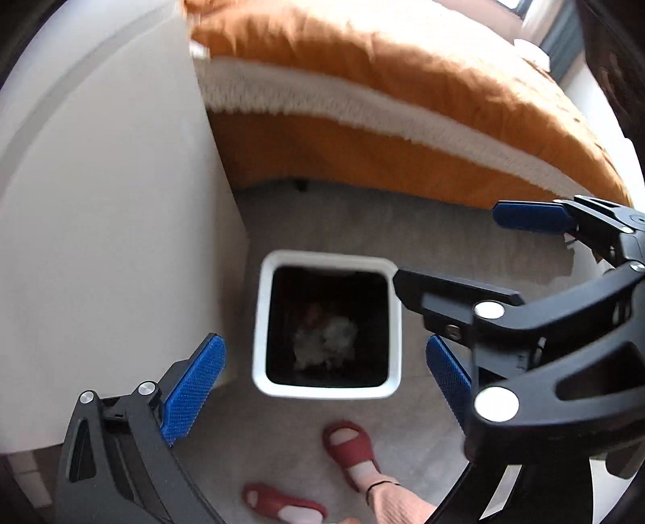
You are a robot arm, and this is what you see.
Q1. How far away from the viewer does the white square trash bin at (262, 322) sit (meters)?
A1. 0.326 m

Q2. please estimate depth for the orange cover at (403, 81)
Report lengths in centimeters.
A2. 29.8 cm

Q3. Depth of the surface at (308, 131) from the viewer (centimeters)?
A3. 40.4 cm

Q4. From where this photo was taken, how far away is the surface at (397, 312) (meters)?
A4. 0.351 m

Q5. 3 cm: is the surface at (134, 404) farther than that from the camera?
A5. Yes

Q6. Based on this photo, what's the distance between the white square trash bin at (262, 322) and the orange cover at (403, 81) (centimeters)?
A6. 43.1 cm

